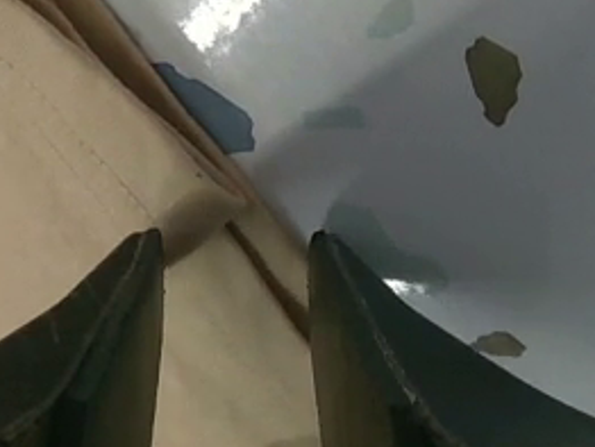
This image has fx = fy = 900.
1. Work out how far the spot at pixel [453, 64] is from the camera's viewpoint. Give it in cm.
12.9 centimeters
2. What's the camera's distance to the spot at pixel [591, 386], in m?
0.146 meters
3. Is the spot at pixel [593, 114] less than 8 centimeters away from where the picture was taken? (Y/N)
N
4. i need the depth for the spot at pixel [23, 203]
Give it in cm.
16.6 centimeters
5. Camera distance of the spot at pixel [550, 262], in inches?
5.4 inches
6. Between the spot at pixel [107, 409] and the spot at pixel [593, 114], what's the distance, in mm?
77 millimeters
